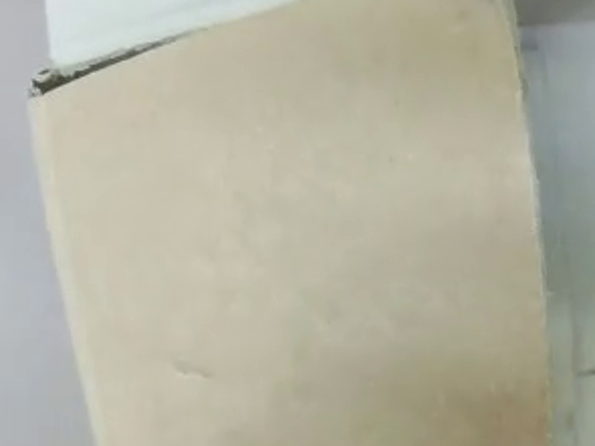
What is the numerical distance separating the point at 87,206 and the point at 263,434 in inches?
2.61

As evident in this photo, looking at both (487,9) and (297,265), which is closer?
(487,9)

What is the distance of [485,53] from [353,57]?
2.2cm

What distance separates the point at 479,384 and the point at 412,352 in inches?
0.49

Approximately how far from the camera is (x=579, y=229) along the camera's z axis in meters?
0.240

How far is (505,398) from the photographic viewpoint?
107mm

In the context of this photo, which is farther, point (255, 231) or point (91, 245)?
point (91, 245)

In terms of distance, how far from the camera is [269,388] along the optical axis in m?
0.137

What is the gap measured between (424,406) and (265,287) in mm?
37

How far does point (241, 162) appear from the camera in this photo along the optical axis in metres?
0.132

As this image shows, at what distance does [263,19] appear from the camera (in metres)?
0.125

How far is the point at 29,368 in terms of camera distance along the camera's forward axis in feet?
1.023

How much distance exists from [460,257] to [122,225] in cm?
8.0

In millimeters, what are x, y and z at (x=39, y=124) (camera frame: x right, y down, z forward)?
(-64, -25, 172)

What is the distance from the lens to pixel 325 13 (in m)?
0.117

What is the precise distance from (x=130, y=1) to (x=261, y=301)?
85 millimetres

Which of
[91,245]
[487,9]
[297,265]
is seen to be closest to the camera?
[487,9]

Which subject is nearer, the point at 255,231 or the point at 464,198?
the point at 464,198

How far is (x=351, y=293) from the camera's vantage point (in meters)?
0.121

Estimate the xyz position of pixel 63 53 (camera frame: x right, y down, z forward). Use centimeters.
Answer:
(-5.9, -4.4, 17.6)

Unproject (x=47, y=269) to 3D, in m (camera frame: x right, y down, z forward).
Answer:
(-0.107, 0.019, 0.301)

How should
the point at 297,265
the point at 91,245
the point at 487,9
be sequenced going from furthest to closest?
1. the point at 91,245
2. the point at 297,265
3. the point at 487,9

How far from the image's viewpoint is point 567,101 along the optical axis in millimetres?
236
